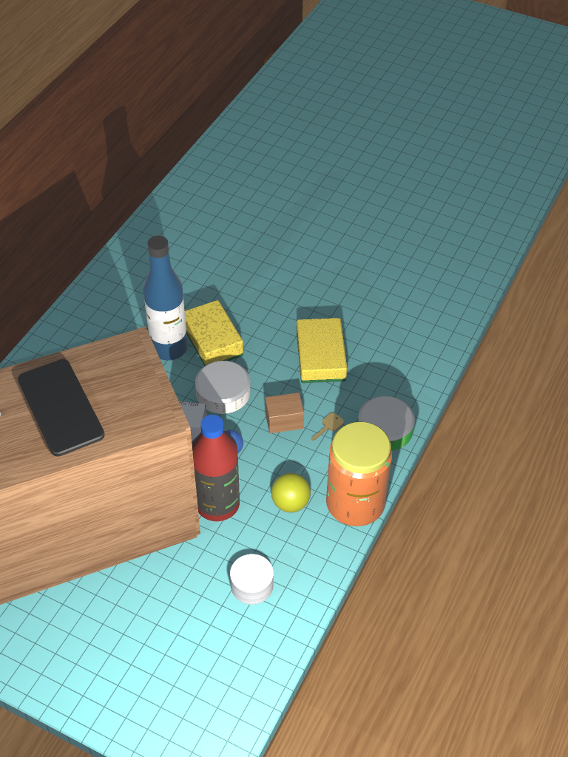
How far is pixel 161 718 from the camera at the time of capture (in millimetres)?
1396

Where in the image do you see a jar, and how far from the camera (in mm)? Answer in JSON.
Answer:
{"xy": [358, 474], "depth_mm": 1479}

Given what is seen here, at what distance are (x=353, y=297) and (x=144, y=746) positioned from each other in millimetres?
825

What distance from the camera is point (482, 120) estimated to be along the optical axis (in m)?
2.175

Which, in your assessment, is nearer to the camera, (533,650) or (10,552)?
(10,552)

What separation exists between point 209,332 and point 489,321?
473mm

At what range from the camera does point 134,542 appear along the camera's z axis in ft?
4.956

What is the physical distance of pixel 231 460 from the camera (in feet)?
4.878

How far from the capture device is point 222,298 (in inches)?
73.31

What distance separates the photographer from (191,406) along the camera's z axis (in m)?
1.668

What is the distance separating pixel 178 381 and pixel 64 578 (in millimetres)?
381

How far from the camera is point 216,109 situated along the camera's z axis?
244.8 centimetres

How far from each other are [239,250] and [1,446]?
71.2 centimetres

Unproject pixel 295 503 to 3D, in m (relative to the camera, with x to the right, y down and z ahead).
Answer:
(0.016, 0.176, 1.556)

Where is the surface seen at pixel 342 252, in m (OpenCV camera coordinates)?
(0.103, -0.221, 1.935)

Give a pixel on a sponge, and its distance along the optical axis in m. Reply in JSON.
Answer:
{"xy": [213, 333], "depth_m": 1.762}

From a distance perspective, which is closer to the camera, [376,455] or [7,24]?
[376,455]

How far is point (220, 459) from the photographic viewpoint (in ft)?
4.844

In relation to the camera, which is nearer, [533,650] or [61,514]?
[61,514]
